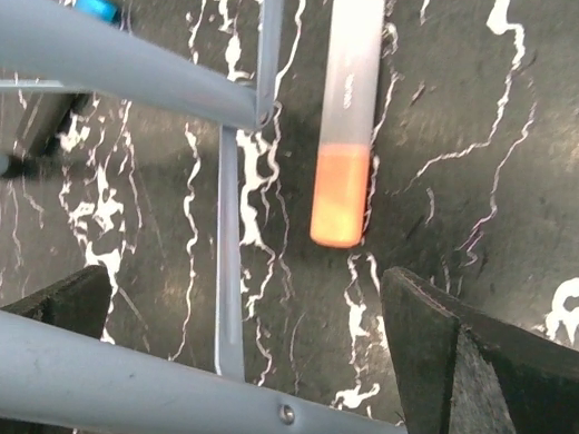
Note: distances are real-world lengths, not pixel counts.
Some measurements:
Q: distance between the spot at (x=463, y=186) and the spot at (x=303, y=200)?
approximately 0.075 meters

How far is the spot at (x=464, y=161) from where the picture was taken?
approximately 0.216 meters

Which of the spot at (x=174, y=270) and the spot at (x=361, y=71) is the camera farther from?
the spot at (x=174, y=270)

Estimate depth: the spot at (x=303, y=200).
approximately 0.244 meters

